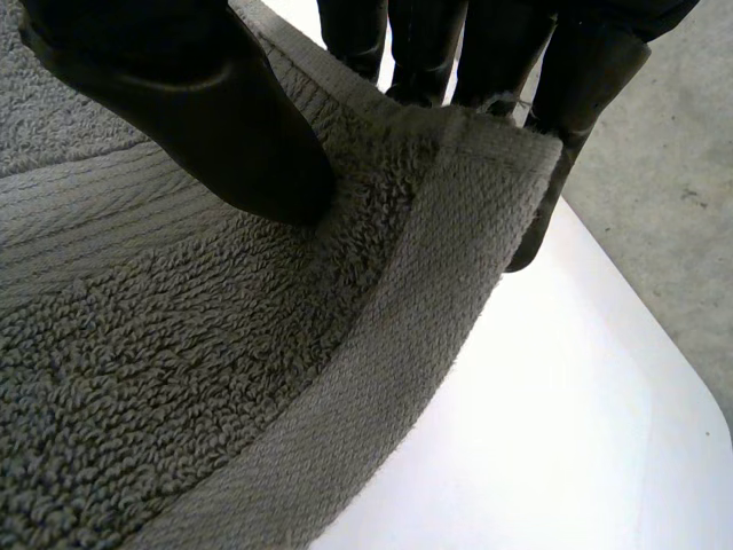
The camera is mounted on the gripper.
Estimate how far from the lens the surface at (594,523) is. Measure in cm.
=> about 24 cm
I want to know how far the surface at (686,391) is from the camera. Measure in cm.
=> about 47 cm
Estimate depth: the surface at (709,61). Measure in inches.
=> about 18 in
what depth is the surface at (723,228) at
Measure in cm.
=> about 48 cm
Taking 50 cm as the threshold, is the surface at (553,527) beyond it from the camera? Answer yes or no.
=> no
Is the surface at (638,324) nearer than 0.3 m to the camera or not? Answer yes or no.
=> no
